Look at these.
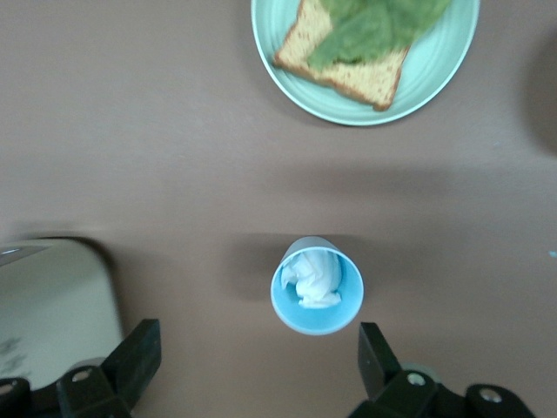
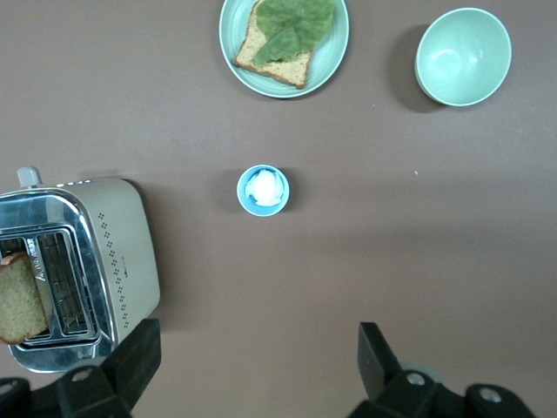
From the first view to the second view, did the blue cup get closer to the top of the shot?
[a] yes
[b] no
a

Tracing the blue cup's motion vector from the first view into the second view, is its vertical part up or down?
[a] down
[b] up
b

